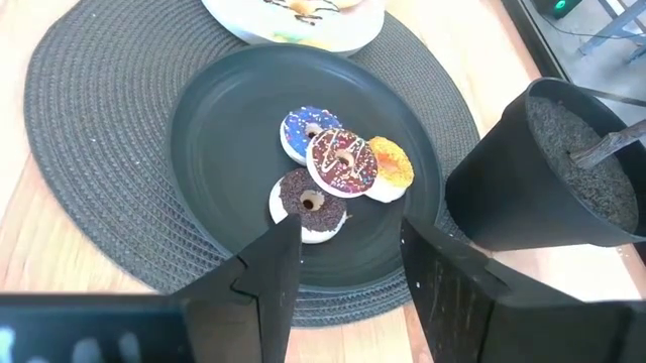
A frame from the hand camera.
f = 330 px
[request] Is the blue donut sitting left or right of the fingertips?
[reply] It's left for the blue donut.
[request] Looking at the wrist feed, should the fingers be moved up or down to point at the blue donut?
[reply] It's up.
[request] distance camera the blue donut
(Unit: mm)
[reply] Roughly 246 millimetres.
